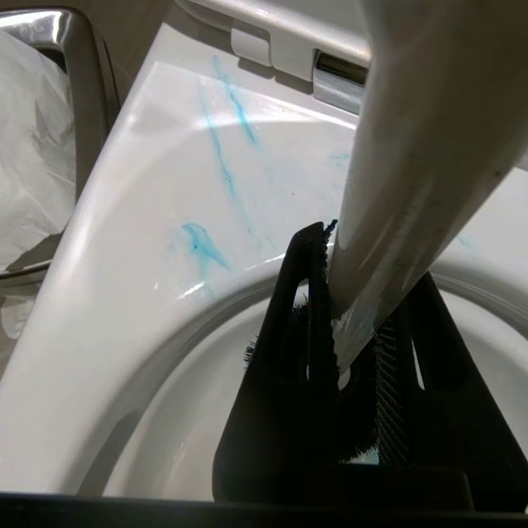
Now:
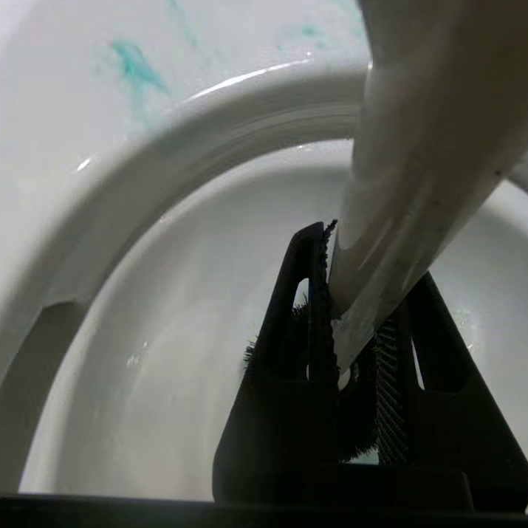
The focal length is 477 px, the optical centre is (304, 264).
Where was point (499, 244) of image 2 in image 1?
[492, 365]
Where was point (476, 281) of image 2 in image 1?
hidden
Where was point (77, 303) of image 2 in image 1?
[137, 411]
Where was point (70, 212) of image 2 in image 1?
[146, 358]
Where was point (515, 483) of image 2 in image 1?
on the gripper
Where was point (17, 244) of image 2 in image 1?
[103, 383]
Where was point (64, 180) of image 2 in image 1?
[143, 333]
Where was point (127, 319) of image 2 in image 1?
[174, 420]
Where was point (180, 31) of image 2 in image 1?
[238, 217]
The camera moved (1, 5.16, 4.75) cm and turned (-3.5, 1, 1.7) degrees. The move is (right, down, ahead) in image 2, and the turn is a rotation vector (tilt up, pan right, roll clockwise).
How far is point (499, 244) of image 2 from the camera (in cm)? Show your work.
Match in image 1: (492, 365)
Lens distortion: small
With the camera's turn undone = (492, 365) rotated by (3.5, -1, -1.7) degrees = (483, 329)
Parallax in y = 329 - 244 = 85 px
Pixels from centre = 329 - 264 = 65 px
Depth = (focal length · move down - pixels from centre · move ahead) / parallax = (477 · 5.16 - 65 · 4.75) / 85 = (2461.32 - 308.75) / 85 = 2152.57 / 85 = 25.3 cm
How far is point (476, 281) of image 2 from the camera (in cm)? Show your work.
Match in image 1: hidden, so can't triangulate
Depth ≈ 27.9 cm
